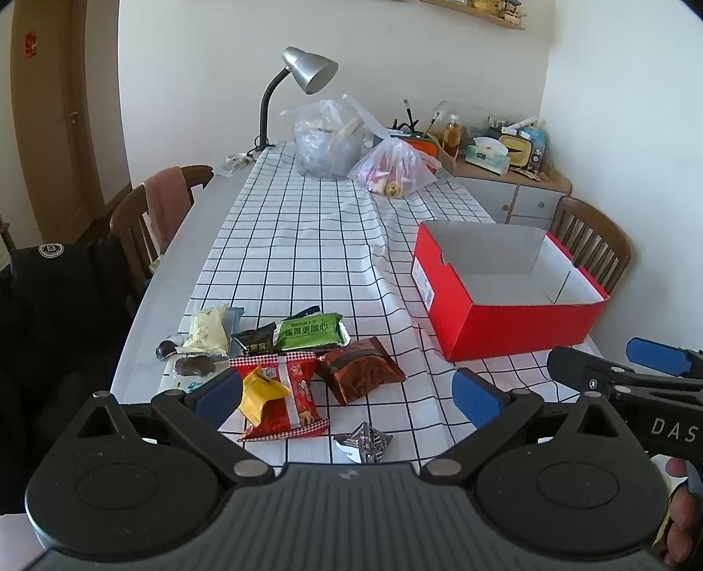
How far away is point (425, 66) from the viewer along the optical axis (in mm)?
1064

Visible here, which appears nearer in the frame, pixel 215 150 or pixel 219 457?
pixel 219 457

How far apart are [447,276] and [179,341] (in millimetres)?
382

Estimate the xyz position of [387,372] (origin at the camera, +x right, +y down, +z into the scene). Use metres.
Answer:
(0.045, 0.092, 0.369)

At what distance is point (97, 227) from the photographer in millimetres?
2139

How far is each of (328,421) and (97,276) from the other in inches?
27.73

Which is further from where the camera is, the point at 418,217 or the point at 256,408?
the point at 418,217

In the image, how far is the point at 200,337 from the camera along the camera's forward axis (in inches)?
14.48

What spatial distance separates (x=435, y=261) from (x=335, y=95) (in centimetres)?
97.9

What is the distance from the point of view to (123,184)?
243.1 cm

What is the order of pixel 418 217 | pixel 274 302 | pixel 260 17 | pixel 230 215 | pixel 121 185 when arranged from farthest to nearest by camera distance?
pixel 121 185 > pixel 260 17 > pixel 418 217 > pixel 230 215 > pixel 274 302

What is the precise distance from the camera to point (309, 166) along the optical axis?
36.28 inches

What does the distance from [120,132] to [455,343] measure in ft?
10.231

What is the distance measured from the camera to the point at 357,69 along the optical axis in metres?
1.051

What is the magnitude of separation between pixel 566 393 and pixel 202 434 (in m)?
0.481

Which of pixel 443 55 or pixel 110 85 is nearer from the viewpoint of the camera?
pixel 443 55

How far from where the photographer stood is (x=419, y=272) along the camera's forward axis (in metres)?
0.533

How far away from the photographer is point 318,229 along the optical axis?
2.258 feet

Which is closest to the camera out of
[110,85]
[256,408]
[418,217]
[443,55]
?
[256,408]

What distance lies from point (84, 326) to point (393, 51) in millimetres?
1361

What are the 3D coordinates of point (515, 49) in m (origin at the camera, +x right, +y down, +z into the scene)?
(0.736, -1.073, 1.015)

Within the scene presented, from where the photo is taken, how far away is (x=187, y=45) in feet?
2.823

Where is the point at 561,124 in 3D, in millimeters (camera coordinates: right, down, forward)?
(948, -750, 1098)
